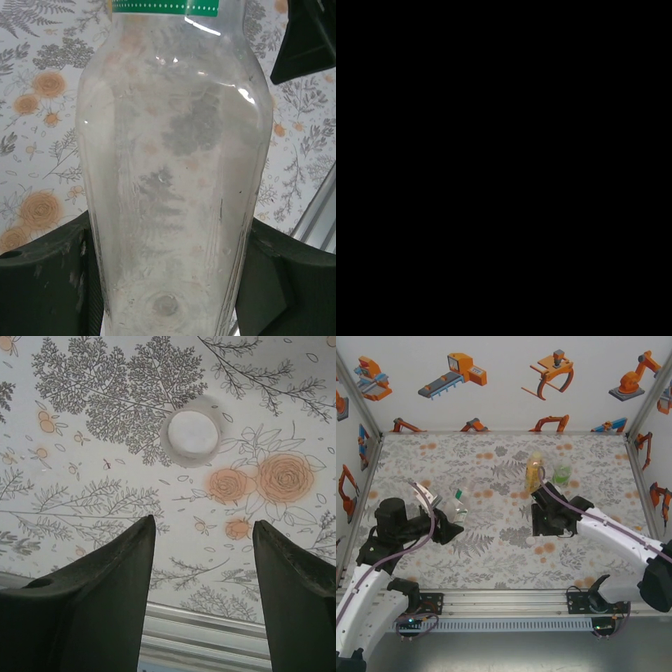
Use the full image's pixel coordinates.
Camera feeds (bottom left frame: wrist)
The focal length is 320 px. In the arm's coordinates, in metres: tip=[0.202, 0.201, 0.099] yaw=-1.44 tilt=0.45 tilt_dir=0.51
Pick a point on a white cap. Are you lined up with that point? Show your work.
White cap: at (193, 434)
Spot straight below the gripper: (227, 456)
Error right in the image ≈ -0.024 m
Error up in the image ≈ 0.015 m
Image right, in the arm's axes = (cos(yaw), sin(yaw)) = (cos(-1.44), sin(-1.44)) = (0.130, -0.991)
Image up, in the arm's axes = (-sin(yaw), cos(yaw)) = (0.991, 0.130)
Move = error right · image right + error up · image up = -0.024 · (0.130, -0.991) + 0.015 · (0.991, 0.130) = (0.012, 0.026) m
New position = tip + move = (0.202, 0.201) + (0.012, 0.026) = (0.214, 0.227) m
Distance to move = √(0.012² + 0.026²) = 0.029 m
Lined up (within 0.02 m)? 0.029 ≥ 0.02, so no
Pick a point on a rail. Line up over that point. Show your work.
Rail: at (205, 633)
Spot straight below the gripper: (227, 456)
Error right in the image ≈ -0.017 m
Error up in the image ≈ -0.188 m
Image right, in the arm's axes = (cos(yaw), sin(yaw)) = (cos(-1.44), sin(-1.44)) = (0.130, -0.991)
Image up, in the arm's axes = (-sin(yaw), cos(yaw)) = (0.991, 0.130)
Move = error right · image right + error up · image up = -0.017 · (0.130, -0.991) + (-0.188) · (0.991, 0.130) = (-0.189, -0.008) m
New position = tip + move = (0.202, 0.201) + (-0.189, -0.008) = (0.013, 0.193) m
Distance to move = √((-0.189)² + (-0.008)²) = 0.189 m
Lined up already (within 0.02 m)? 0.189 ≥ 0.02, so no
